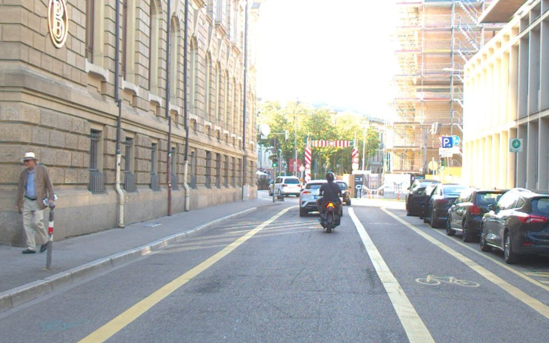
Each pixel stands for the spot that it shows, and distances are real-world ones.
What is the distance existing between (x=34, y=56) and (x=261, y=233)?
8.49 meters

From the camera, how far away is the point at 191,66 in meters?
36.5

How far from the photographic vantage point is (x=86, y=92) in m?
19.3

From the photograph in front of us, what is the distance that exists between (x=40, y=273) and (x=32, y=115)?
525cm

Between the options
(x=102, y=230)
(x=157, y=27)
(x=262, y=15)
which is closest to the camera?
(x=102, y=230)

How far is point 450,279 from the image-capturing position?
12.5 m

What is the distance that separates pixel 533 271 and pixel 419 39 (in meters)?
58.8

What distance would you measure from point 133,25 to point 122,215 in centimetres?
638

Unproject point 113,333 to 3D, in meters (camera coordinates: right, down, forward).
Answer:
(-1.59, 1.53, 7.75)

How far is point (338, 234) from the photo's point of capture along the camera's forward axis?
71.0ft

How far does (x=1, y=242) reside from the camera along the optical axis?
1517 cm

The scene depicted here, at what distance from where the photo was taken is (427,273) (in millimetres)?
13129

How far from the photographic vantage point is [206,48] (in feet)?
127

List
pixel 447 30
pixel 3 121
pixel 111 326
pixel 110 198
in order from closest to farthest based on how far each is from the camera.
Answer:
pixel 111 326, pixel 3 121, pixel 110 198, pixel 447 30

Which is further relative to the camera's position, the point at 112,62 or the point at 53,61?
the point at 112,62

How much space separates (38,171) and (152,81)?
570 inches

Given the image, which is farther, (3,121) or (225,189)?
(225,189)

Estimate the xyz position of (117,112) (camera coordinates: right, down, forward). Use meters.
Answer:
(-4.42, -1.59, 22.13)

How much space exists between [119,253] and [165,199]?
45.6ft

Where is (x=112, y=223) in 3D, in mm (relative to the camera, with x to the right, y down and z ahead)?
(-4490, 1376, 21732)

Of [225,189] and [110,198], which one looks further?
[225,189]

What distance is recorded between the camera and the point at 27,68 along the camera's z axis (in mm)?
15574

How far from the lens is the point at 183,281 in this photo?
11.7 meters
